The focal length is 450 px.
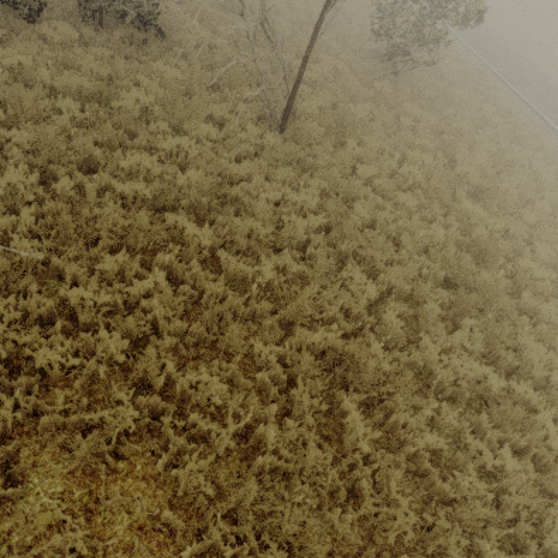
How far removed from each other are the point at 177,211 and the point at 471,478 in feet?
19.3

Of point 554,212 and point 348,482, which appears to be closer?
point 348,482

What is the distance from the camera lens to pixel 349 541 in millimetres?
5110

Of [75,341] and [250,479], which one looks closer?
[250,479]

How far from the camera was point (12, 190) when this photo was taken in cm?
653

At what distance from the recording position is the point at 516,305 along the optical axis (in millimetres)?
9115

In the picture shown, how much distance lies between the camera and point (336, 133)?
11.9 m

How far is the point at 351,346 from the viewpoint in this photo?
6140 millimetres

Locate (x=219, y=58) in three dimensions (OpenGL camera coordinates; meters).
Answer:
(-1.55, 5.86, -11.66)

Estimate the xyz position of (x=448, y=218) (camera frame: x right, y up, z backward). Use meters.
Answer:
(3.88, 1.41, -10.04)

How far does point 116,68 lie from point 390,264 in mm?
7141

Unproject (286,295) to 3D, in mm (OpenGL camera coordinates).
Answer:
(122, -234, -6854)

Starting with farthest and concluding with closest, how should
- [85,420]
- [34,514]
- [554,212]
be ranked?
1. [554,212]
2. [85,420]
3. [34,514]

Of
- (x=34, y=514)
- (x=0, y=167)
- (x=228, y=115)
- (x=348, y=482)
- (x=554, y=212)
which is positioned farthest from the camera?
(x=554, y=212)

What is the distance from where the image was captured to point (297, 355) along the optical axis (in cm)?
610

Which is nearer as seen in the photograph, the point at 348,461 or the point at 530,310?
the point at 348,461

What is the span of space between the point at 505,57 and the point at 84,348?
2943cm

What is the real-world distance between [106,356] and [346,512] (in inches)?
127

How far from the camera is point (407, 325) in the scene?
7.75m

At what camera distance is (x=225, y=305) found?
605cm

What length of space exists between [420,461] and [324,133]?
8168mm

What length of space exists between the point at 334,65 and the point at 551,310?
10.1 metres
